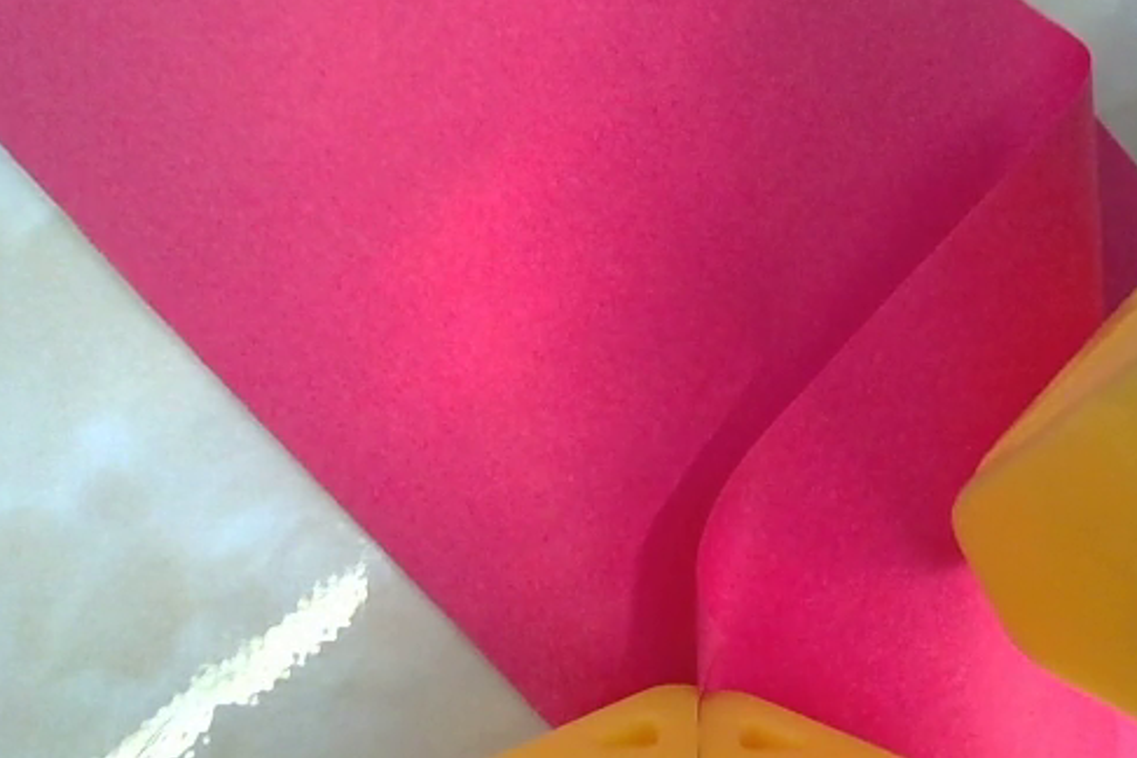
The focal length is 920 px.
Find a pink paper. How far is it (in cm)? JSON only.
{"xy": [607, 188], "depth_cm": 9.8}
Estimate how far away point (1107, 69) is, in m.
0.112
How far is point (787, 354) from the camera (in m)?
0.101
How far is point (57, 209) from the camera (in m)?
0.086
